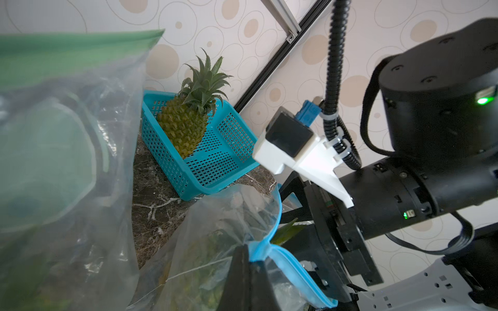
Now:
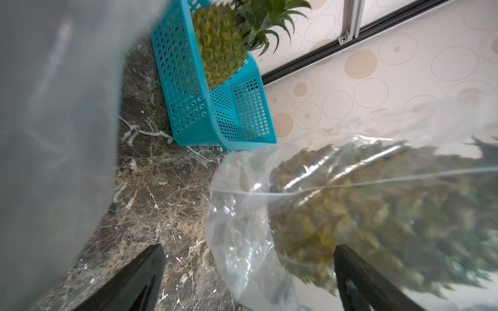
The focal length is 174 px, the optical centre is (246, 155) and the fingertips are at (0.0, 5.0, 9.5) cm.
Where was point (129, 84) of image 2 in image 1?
[140, 180]
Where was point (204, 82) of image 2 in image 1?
[179, 159]
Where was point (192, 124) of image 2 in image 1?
[186, 187]
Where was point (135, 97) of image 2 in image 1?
[146, 186]
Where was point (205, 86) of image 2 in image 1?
[181, 162]
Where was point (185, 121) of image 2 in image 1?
[181, 187]
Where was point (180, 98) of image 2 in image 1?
[173, 173]
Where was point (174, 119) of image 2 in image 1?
[176, 186]
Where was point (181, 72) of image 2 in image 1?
[167, 156]
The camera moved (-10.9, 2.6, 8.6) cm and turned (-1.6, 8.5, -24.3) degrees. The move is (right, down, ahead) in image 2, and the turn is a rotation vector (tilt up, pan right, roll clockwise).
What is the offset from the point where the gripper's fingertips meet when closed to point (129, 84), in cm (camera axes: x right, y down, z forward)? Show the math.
Same point in image 1: (140, 180)
Lens distortion: small, but non-square pixels can throw off triangulation
Depth by eye ≈ 24.4 cm
Right of the camera ≈ -16.5 cm
Down from the camera ≈ -9.3 cm
Offset = (right, down, depth) − fingertips = (-16.5, -9.3, 24.4) − (0.0, 5.0, 9.5) = (-16.5, -14.3, 14.9) cm
Is that point where the fingertips would close? no
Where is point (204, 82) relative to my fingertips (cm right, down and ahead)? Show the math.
Same point in image 1: (179, 159)
Lens distortion: small
Corrected for the turn = (179, 159) rotated by (1.6, -8.5, 24.3) degrees = (154, 119)
Parallax in x = 154 − 204 = -50 px
Pixels from centre = 154 − 246 = -92 px
Depth = (focal length × move right − pixels from centre × move ahead) / parallax = (174 × (-10.9) − (-92) × 8.6) / (-50) = (-1896.6 − (-791.2)) / (-50) = -1105.4 / (-50) = 22.1 cm
Right of the camera ≈ -5.4 cm
Down from the camera ≈ -8.8 cm
Offset = (right, down, depth) − fingertips = (-5.4, -8.8, 22.1) − (0.0, 5.0, 9.5) = (-5.4, -13.8, 12.6) cm
Is that point where the fingertips would close? no
